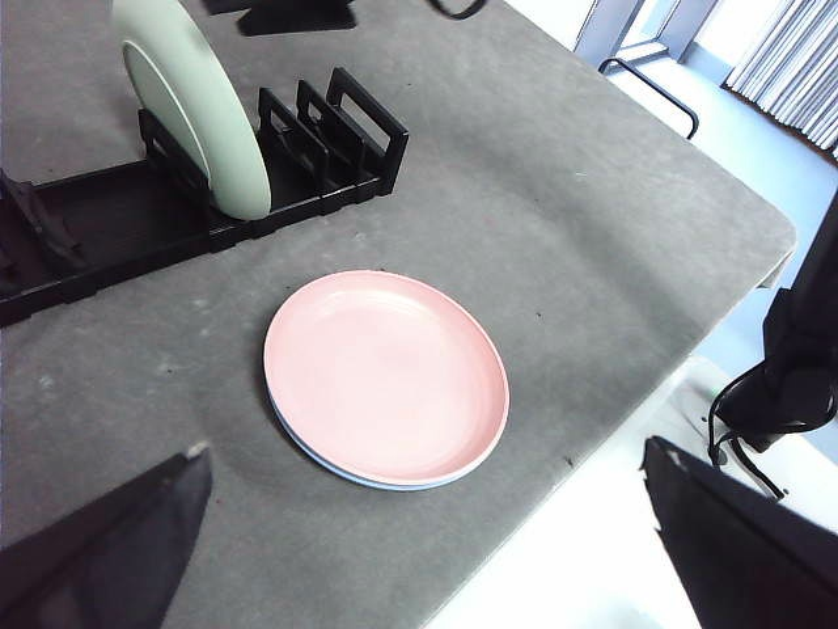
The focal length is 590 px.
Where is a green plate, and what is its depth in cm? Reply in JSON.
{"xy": [189, 105], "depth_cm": 41.1}
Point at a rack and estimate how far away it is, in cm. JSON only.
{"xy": [105, 237], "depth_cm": 50.2}
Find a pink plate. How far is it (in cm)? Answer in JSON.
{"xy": [388, 375], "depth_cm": 49.7}
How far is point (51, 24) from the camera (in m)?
0.667
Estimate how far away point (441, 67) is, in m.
0.867
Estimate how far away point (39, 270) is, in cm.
46.4
